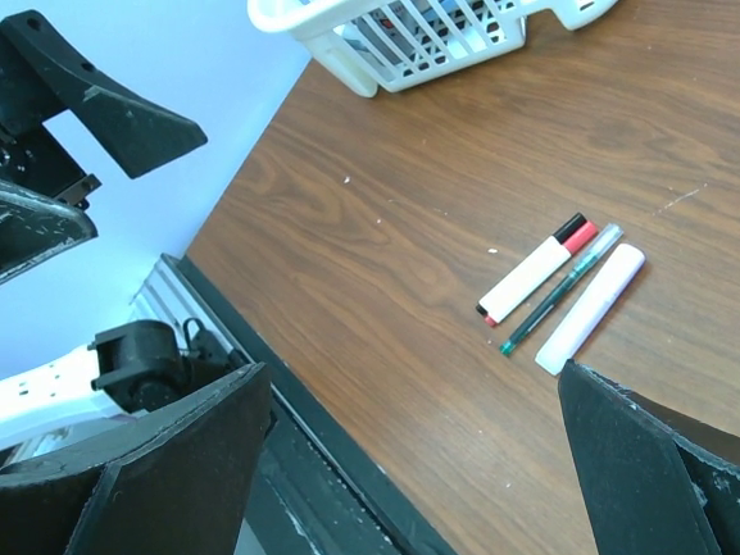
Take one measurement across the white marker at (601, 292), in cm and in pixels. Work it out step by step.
True size ≈ 11.7 cm
Edges: (545, 368), (635, 248)
Size in pixels = √((635 - 545)² + (368 - 248)²) = 150 px
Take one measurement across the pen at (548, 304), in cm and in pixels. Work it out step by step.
True size ≈ 14.2 cm
Edges: (505, 354), (619, 225)
Size in pixels = √((619 - 505)² + (354 - 225)²) = 172 px
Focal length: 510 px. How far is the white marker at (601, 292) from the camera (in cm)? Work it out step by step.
Depth = focal length · true size / size in pixels = 510 · 11.7 / 150 = 39.8 cm
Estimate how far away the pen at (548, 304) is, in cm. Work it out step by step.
Depth = focal length · true size / size in pixels = 510 · 14.2 / 172 = 42.1 cm
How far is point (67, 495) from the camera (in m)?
0.064
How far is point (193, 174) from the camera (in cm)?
74.8
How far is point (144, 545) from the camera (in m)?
0.081
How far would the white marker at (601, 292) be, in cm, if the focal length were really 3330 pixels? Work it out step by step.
Depth = focal length · true size / size in pixels = 3330 · 11.7 / 150 = 259.7 cm
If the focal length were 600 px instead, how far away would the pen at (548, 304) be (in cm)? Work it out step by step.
Depth = focal length · true size / size in pixels = 600 · 14.2 / 172 = 49.5 cm
